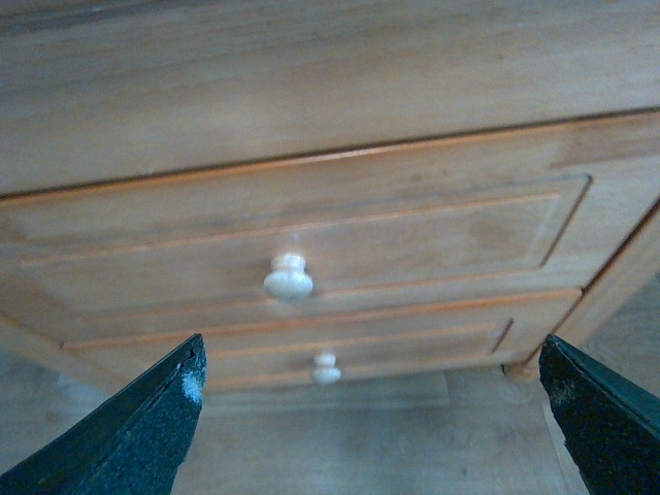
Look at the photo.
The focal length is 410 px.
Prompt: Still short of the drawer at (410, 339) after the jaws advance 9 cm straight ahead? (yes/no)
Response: yes

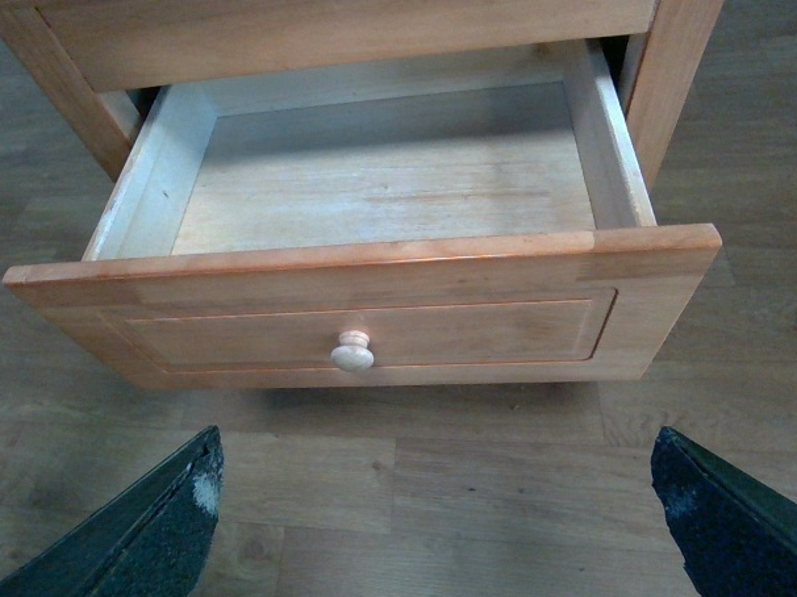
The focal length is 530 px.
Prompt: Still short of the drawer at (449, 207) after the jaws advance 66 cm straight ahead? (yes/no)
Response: no

